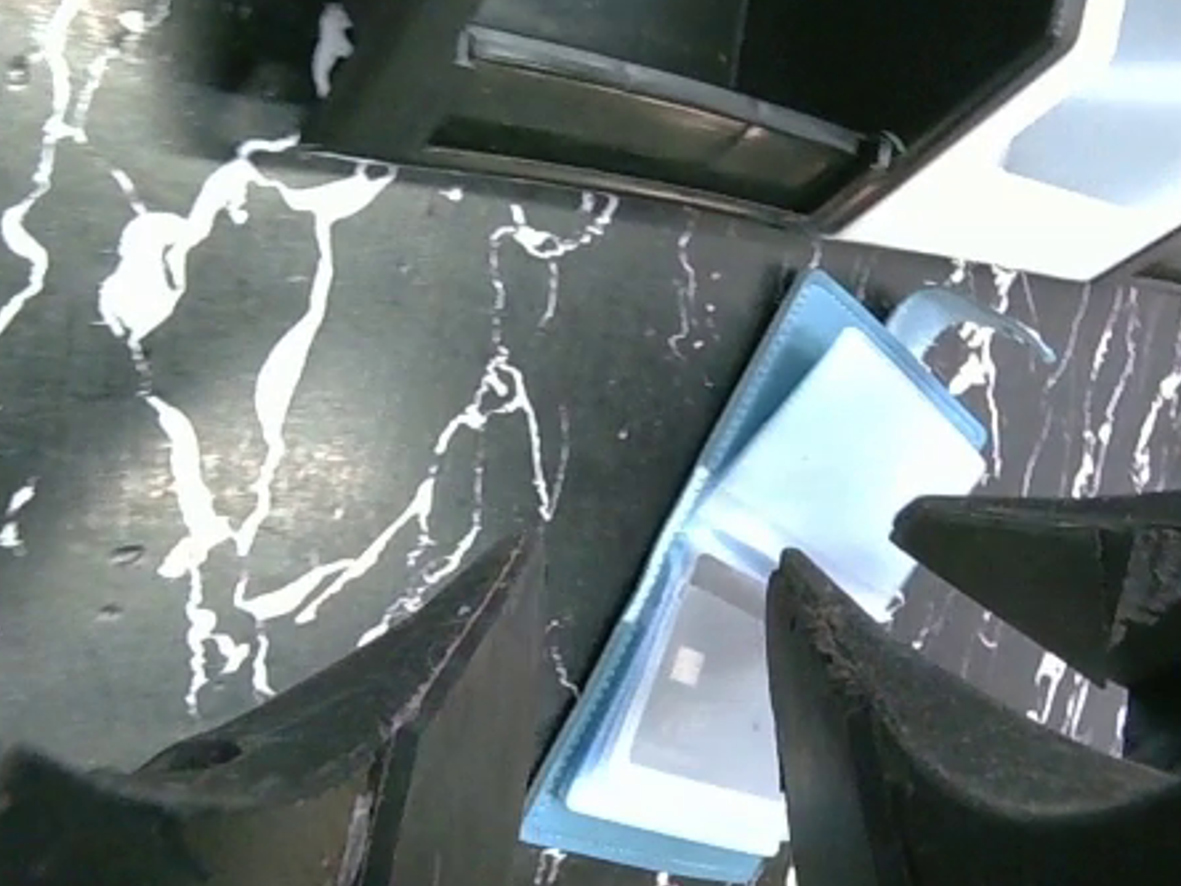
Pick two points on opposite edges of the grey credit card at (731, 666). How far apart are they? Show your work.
Actual size ≈ 5.5 cm
Edges: (701, 780), (755, 579)
Size in pixels = √((755 - 701)² + (780 - 579)²) = 208 px
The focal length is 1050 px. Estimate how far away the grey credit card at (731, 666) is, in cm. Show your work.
Depth = focal length × actual size / size in pixels = 1050 × 5.5 / 208 = 27.8 cm
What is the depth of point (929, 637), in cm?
36.1
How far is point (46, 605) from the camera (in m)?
0.17
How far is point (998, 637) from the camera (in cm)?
39.6
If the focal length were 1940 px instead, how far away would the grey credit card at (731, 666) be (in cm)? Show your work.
Depth = focal length × actual size / size in pixels = 1940 × 5.5 / 208 = 51.3 cm
